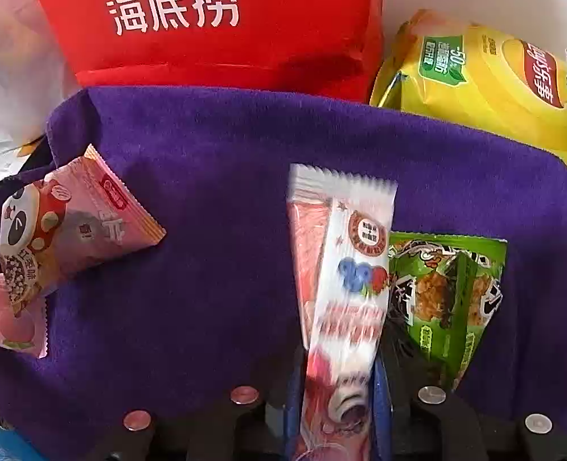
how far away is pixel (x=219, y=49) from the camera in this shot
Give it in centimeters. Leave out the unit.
17

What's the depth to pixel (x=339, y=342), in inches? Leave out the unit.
4

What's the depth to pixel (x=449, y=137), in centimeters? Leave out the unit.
16

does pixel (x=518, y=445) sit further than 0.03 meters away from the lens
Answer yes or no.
yes

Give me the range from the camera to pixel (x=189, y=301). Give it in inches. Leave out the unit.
6

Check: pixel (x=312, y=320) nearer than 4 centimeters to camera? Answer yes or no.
no

